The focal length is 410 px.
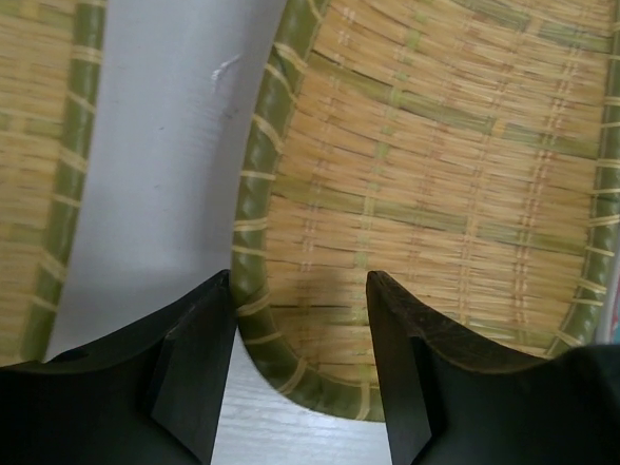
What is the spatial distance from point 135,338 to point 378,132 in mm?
124

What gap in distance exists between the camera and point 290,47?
0.441ft

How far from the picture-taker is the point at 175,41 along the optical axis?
0.488 feet

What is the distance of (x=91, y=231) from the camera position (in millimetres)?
147

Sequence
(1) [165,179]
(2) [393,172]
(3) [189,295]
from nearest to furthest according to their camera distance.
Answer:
(3) [189,295] < (1) [165,179] < (2) [393,172]

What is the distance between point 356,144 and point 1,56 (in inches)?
4.85

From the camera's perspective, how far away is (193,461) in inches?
3.75

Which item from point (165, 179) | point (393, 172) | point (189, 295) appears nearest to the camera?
point (189, 295)

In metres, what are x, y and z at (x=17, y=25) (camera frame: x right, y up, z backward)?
(-0.092, 0.065, -0.131)

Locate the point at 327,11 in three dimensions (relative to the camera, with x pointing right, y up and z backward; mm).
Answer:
(6, 77, -143)

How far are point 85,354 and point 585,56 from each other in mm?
224

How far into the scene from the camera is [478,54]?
0.180 meters

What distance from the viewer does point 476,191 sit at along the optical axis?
19.2 cm

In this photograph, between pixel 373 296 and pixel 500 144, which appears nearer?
pixel 373 296

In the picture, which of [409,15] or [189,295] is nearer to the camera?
[189,295]

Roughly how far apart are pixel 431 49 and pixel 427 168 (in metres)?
0.050

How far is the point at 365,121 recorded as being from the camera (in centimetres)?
16.6

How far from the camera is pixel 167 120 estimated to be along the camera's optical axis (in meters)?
0.151

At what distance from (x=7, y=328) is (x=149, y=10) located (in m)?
0.117

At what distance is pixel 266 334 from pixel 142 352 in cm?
6.5

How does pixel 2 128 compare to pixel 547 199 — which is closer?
pixel 2 128

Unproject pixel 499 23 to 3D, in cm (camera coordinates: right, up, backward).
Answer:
(8.3, 9.2, -17.8)

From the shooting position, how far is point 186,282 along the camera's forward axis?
0.522 ft
